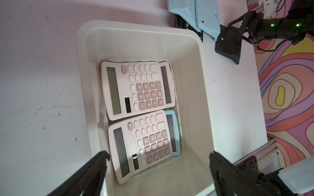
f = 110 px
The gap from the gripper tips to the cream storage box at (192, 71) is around 190 millimeters.
